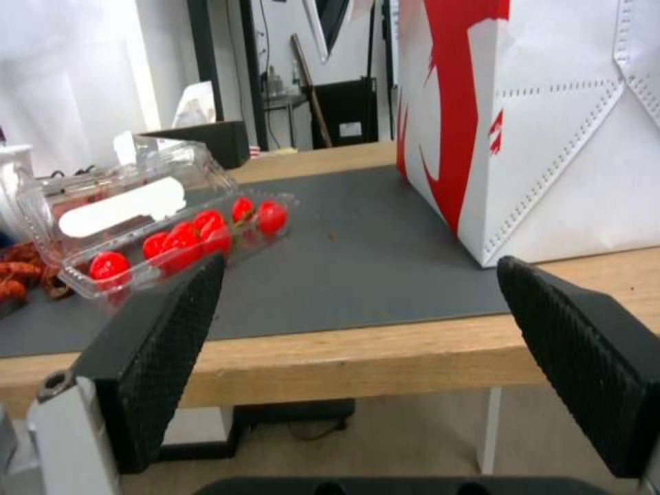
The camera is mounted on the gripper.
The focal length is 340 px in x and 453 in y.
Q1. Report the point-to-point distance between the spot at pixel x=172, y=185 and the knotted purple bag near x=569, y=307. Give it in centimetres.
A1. I don't see a knotted purple bag.

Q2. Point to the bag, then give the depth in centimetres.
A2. x=536, y=124, 22.2 centimetres

